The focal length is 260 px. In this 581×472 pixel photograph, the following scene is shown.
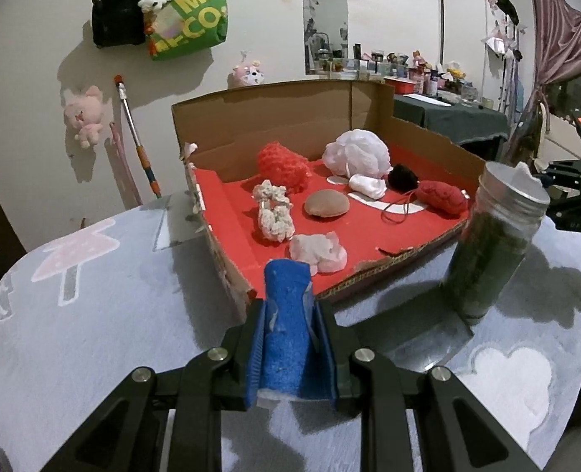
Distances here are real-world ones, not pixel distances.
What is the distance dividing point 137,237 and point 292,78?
1.208m

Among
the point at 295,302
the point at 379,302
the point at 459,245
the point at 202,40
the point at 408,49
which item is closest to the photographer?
the point at 295,302

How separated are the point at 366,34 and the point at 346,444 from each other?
5.712 feet

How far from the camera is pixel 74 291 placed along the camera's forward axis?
0.688 ft

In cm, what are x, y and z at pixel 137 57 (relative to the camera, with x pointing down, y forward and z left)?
(-76.1, 73.9, 64.2)

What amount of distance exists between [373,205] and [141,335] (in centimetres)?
29.0

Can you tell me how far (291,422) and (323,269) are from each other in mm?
130

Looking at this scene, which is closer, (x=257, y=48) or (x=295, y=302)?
(x=295, y=302)

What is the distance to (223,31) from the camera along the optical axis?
0.743m

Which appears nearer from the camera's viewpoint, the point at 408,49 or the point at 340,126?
the point at 340,126

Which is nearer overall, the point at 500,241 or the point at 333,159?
the point at 500,241

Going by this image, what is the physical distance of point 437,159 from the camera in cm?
34.8

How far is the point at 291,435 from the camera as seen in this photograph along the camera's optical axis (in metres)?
0.125

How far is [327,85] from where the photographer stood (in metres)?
0.352

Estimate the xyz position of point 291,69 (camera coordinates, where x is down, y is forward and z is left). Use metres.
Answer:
(-0.855, 1.117, -0.004)

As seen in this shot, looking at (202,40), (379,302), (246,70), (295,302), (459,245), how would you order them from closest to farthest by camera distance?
1. (295,302)
2. (459,245)
3. (379,302)
4. (202,40)
5. (246,70)

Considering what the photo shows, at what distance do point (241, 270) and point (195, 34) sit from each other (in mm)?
962

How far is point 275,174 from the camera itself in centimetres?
31.7

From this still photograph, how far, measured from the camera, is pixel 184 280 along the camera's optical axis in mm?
228

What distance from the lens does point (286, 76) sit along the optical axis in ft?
3.706

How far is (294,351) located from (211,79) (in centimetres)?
121.6

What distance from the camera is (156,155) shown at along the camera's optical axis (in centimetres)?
104.5

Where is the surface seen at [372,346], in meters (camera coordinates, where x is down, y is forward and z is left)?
(0.053, 0.110, -0.039)
